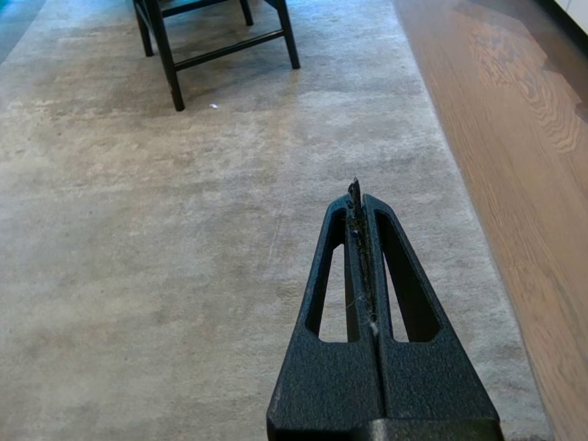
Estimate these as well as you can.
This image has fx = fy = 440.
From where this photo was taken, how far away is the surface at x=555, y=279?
around 830 millimeters

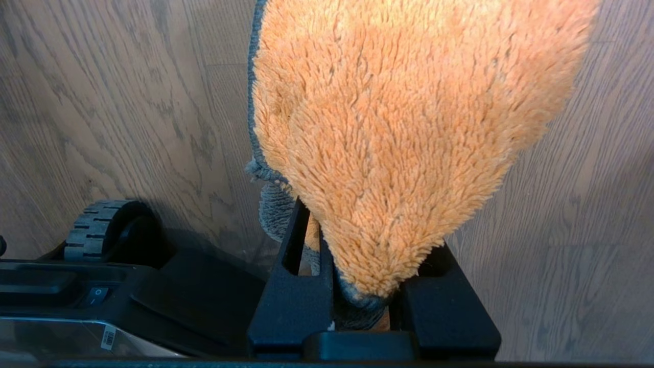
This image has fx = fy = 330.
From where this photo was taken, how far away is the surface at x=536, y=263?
around 541 millimeters

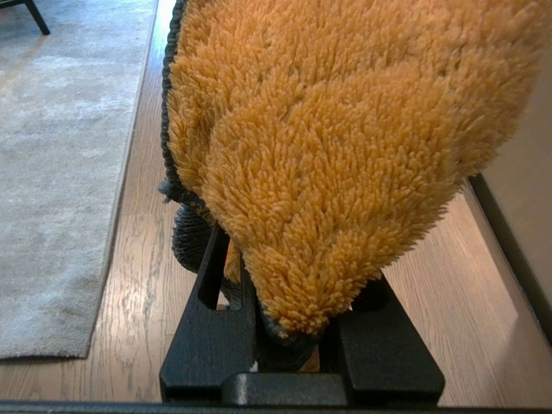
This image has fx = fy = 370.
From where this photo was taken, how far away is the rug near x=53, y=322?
around 705 millimeters

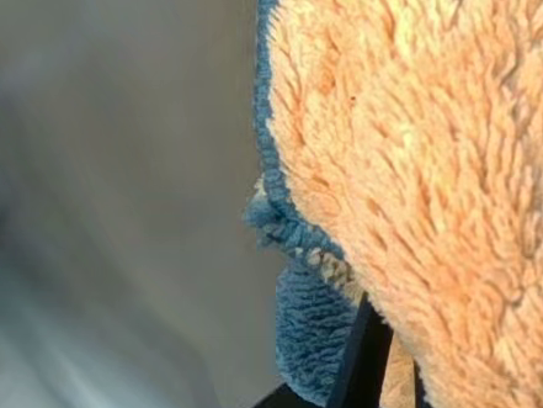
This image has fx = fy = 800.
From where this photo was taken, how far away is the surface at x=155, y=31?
around 545 millimeters

